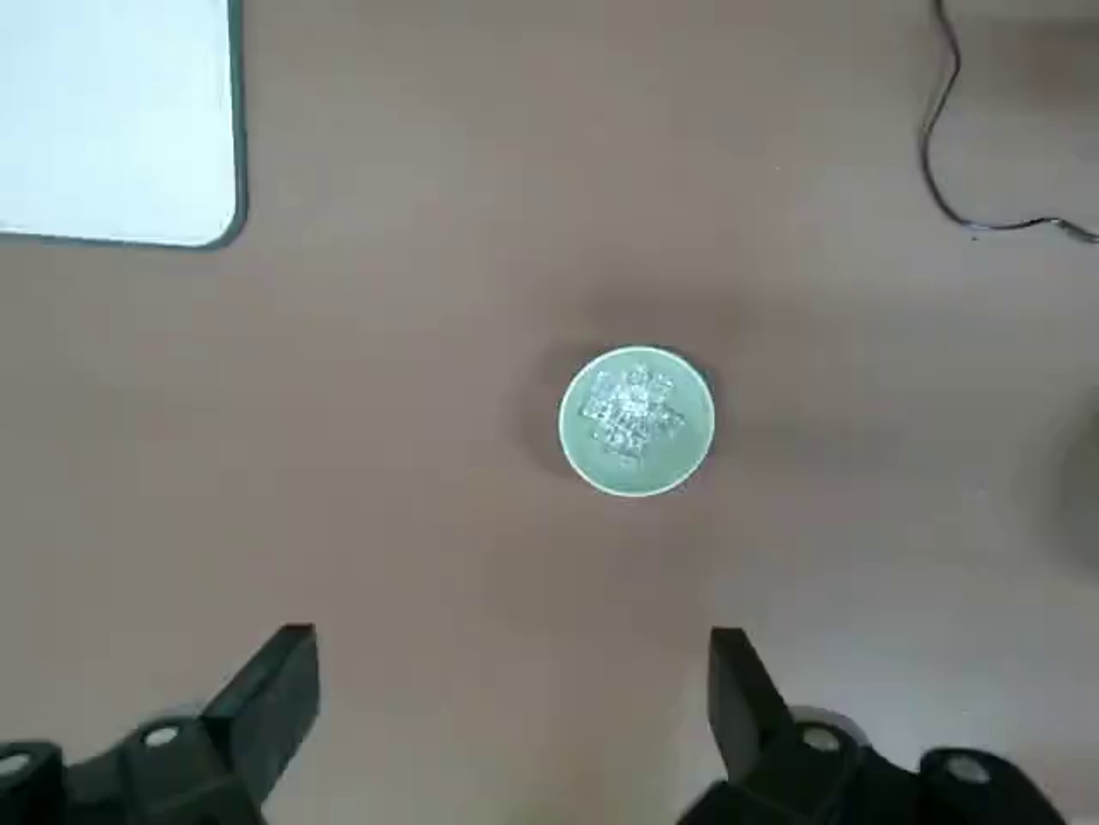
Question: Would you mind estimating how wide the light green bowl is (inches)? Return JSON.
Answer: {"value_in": 4.8}

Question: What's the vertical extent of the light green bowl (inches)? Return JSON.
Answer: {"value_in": 2.1}

